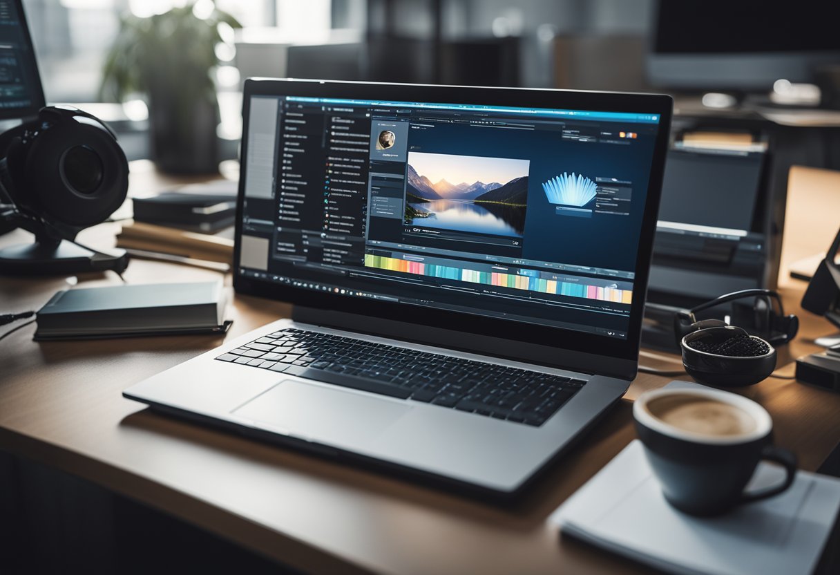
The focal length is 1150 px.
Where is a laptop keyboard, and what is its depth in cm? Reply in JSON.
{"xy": [410, 373], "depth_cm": 86.1}
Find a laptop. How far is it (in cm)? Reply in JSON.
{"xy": [434, 276], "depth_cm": 92.3}
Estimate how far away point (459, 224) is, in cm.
90.6
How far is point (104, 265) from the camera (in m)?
1.167
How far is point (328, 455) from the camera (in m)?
0.776
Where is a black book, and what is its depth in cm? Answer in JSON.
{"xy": [133, 310], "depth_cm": 98.3}
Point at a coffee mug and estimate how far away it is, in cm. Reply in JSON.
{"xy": [708, 448], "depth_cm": 68.3}
